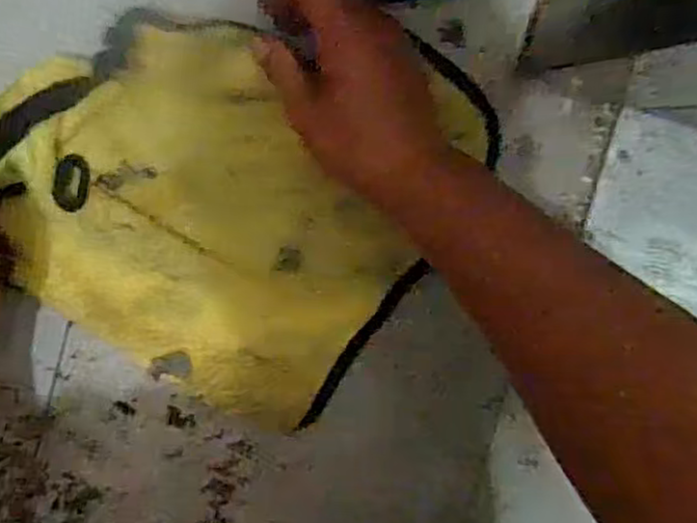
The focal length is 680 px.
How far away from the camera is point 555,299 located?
301mm

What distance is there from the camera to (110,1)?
374 mm

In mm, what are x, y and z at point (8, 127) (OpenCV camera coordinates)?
(-191, -74, 359)

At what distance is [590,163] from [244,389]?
0.26 metres

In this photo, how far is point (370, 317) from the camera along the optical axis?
433 mm

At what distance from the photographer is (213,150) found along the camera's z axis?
0.39 m

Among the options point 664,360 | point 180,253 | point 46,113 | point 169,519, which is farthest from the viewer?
point 169,519

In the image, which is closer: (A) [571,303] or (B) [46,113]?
(A) [571,303]

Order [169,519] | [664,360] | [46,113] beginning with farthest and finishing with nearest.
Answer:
[169,519], [46,113], [664,360]

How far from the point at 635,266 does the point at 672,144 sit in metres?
0.08

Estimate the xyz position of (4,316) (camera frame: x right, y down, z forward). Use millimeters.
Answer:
(-207, 34, 395)

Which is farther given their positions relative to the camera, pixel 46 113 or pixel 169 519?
pixel 169 519

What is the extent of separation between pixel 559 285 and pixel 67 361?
0.29 m

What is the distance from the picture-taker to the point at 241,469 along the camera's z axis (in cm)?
44.1

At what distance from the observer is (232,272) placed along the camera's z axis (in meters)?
0.41

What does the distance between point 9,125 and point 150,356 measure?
0.520ft

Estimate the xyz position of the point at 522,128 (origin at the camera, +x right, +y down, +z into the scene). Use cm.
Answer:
(10.6, -8.2, 43.3)

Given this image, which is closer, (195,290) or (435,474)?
(195,290)

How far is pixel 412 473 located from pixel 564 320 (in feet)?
0.71

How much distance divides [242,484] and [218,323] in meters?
0.11

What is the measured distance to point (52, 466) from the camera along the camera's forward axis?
42.4cm

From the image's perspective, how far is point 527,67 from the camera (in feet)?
1.39

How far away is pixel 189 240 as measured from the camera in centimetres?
40.0
